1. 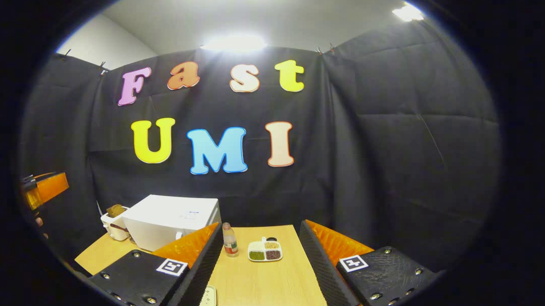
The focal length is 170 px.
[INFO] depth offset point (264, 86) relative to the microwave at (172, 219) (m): 0.483
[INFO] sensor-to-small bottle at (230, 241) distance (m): 0.546
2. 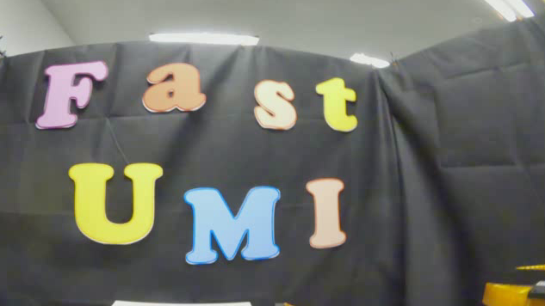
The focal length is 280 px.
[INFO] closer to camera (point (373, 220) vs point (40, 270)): point (40, 270)
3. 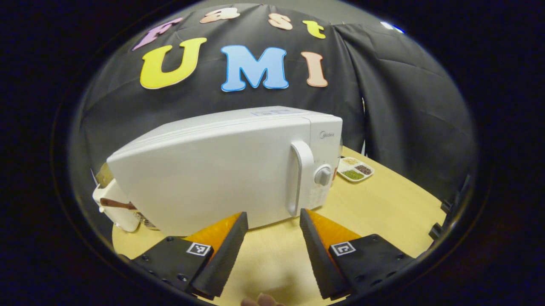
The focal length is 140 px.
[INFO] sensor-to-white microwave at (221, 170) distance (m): 0.182
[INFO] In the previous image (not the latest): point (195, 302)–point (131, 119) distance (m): 0.833
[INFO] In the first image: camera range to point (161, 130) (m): 0.822
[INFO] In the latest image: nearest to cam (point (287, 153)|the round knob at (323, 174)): point (287, 153)
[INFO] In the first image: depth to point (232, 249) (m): 0.552
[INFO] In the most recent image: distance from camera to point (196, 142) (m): 0.155
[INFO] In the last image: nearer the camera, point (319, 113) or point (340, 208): point (319, 113)
